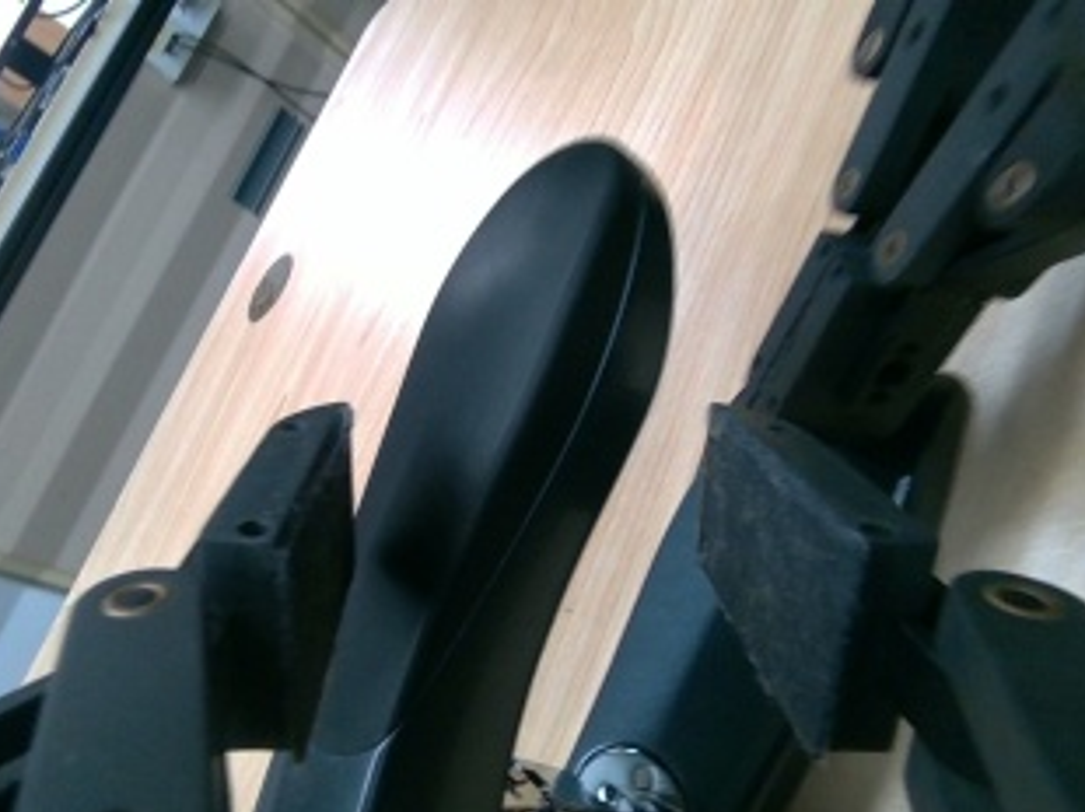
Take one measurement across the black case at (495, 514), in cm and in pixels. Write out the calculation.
Real span ≈ 3.1 cm
Endpoints: (371, 470), (582, 546)
Apparent span = √((582 - 371)² + (546 - 470)²) = 224 px
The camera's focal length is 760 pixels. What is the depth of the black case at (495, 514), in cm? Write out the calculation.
Depth = focal length × real span / apparent span = 760 × 3.1 / 224 = 10.5 cm
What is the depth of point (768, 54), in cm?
24.0
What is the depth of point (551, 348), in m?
0.10
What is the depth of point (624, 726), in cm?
16.4
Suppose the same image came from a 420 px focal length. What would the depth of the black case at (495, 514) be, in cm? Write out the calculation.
Depth = focal length × real span / apparent span = 420 × 3.1 / 224 = 5.8 cm
